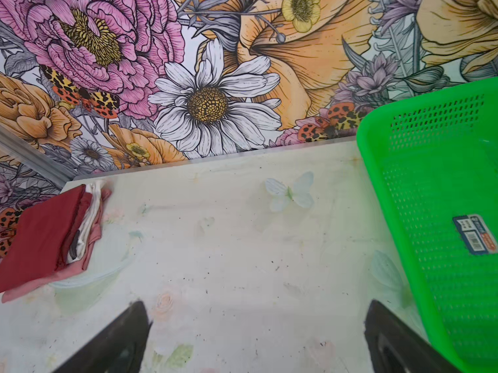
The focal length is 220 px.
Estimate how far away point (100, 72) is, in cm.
45.8
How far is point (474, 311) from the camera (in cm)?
27.1
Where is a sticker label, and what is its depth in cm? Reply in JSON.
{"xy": [476, 235], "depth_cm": 31.1}
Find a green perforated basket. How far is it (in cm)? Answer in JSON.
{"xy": [469, 148], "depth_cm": 37.8}
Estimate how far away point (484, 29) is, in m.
0.324
